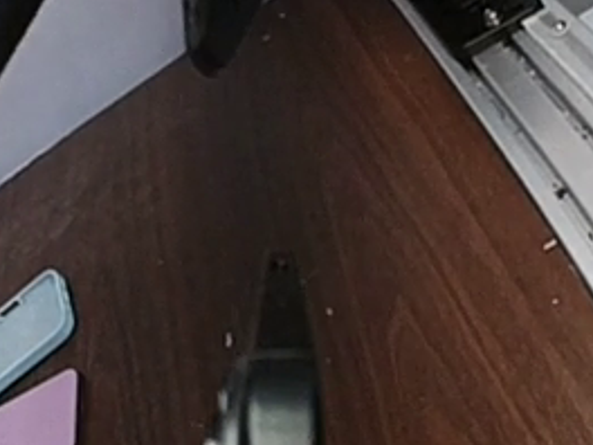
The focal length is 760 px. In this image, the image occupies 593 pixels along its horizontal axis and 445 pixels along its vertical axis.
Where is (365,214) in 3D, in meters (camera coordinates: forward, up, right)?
(0.431, 0.005, 0.039)

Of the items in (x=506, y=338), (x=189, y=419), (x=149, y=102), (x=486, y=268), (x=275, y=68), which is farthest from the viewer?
(x=149, y=102)

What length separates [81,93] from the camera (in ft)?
2.510

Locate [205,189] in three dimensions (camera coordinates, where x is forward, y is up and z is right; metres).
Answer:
(0.532, 0.023, -0.064)

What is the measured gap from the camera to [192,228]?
51.0cm

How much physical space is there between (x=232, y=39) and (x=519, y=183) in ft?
0.845

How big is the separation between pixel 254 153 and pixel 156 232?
9.0cm

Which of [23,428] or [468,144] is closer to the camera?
[468,144]

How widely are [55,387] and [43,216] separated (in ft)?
0.717

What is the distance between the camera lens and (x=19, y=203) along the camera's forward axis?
0.693 m

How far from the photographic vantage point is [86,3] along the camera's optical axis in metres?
0.705

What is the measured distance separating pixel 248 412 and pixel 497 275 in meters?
0.306

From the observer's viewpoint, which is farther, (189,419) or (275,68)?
(275,68)

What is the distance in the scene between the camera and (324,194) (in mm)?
461

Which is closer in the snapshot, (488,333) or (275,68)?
(488,333)

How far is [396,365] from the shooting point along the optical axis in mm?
351

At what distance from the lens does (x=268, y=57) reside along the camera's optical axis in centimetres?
60.7

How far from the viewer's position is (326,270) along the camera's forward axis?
417 millimetres

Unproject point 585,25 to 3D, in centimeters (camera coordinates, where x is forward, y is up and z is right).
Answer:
(43.4, 12.3, 17.7)

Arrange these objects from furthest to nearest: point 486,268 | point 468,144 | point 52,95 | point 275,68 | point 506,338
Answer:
point 52,95 → point 275,68 → point 468,144 → point 486,268 → point 506,338

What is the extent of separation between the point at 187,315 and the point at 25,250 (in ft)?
0.795

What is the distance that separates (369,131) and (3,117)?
0.465m

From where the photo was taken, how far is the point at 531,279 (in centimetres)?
34.2
